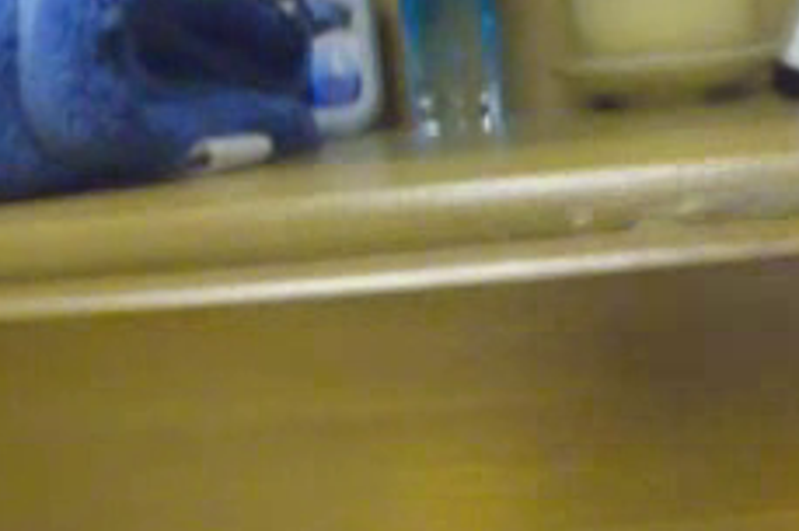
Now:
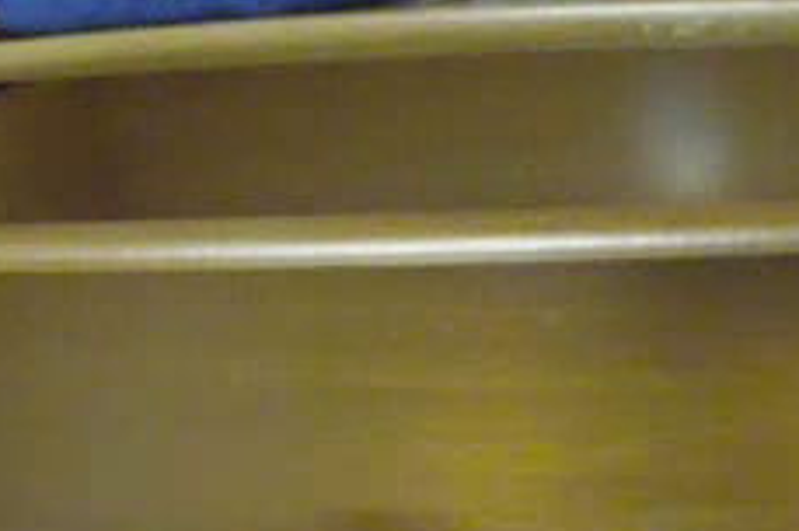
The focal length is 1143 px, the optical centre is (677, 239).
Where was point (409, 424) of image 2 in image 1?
moved
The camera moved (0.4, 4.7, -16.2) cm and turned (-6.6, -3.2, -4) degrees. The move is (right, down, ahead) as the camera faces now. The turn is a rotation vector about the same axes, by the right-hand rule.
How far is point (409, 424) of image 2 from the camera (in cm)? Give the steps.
Same point in image 1: it moved, so can't triangulate
Depth ≈ 14.2 cm
